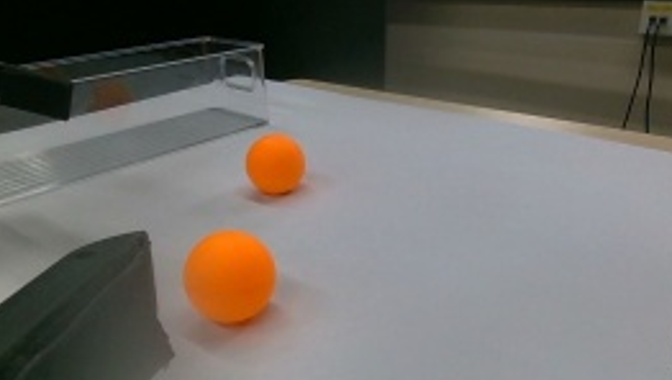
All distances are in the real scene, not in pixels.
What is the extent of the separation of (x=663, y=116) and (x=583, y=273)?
1.363m

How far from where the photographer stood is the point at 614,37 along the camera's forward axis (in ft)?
4.660

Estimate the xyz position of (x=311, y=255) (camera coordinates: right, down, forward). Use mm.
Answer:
(-13, 35, 299)

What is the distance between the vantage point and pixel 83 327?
0.070m

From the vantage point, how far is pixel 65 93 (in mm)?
325

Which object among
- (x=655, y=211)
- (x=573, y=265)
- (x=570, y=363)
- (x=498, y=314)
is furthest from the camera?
(x=655, y=211)

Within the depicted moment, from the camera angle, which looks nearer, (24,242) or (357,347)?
(357,347)

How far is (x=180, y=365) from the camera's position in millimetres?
224

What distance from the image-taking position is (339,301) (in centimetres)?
25.7

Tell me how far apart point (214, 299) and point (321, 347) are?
0.159ft

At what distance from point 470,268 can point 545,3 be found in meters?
1.459

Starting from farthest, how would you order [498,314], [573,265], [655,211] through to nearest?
[655,211] > [573,265] > [498,314]

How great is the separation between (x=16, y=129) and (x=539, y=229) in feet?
1.111

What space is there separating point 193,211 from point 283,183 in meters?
0.060

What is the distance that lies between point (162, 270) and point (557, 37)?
1490 mm

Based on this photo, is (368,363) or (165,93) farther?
(165,93)

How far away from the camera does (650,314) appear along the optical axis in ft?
0.753

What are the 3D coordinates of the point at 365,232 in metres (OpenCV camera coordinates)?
(0.017, 0.025, 0.319)

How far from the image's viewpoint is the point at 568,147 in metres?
0.413

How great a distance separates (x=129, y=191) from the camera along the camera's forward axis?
0.402 metres

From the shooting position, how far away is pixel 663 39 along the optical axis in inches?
52.75

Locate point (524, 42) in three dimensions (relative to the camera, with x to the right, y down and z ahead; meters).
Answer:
(0.547, -0.426, 1.603)

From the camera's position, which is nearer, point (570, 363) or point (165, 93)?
point (570, 363)
